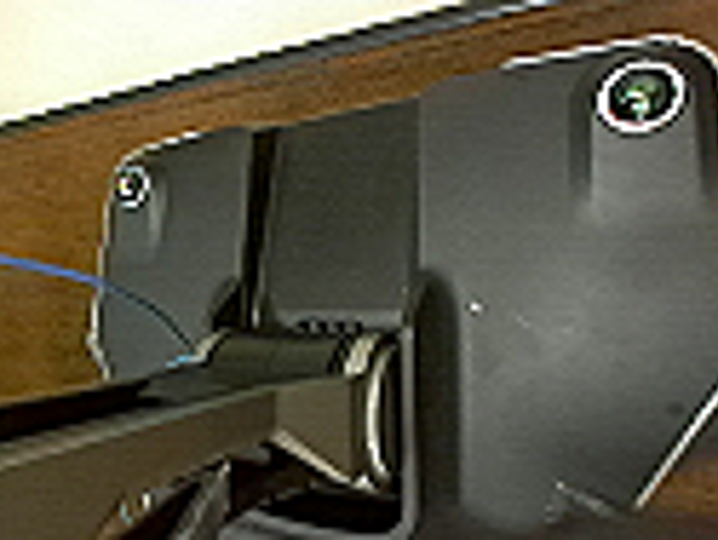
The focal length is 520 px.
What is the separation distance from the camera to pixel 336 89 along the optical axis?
0.817 metres

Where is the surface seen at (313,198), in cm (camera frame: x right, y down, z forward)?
(-5.1, -7.9, 57.1)

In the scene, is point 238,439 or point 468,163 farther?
point 468,163

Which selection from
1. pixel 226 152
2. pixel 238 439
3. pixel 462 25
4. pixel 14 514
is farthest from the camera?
pixel 462 25

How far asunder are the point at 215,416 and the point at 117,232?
45.0 cm

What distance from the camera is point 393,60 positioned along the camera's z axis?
781mm

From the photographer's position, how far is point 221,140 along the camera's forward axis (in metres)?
0.590

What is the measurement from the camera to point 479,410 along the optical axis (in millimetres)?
426

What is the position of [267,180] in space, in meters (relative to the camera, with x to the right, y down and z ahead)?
(-0.106, -0.102, 0.588)

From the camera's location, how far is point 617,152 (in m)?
0.420

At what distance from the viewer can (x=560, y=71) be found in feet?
1.458

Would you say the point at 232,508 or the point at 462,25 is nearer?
the point at 232,508

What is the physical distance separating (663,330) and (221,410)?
318 millimetres

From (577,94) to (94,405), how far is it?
1.385 ft

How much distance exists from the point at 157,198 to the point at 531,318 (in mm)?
443

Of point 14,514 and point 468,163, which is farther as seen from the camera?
point 468,163

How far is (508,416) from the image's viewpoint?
419mm

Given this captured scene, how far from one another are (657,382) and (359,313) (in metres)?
0.247

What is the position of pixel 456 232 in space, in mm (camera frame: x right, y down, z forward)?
(83, -32, 457)

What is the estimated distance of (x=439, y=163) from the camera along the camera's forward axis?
474mm

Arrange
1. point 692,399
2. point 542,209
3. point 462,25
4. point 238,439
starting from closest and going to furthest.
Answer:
point 238,439
point 692,399
point 542,209
point 462,25

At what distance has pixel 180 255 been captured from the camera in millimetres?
586

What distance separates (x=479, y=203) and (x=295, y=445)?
254 mm
